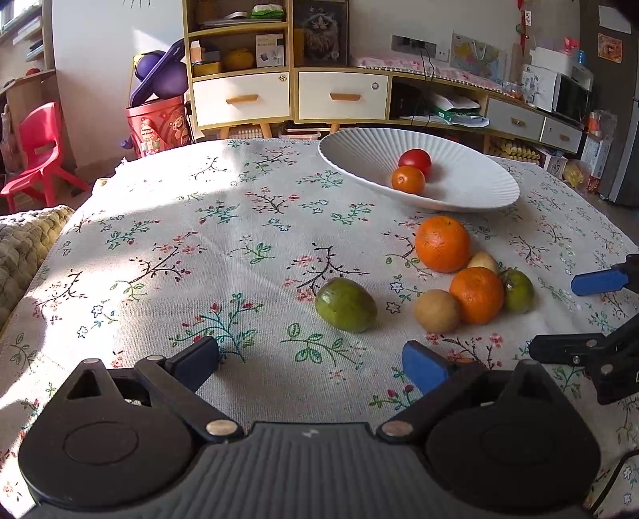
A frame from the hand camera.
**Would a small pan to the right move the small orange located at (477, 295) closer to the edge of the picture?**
no

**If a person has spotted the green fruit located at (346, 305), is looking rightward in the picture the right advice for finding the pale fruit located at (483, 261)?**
yes

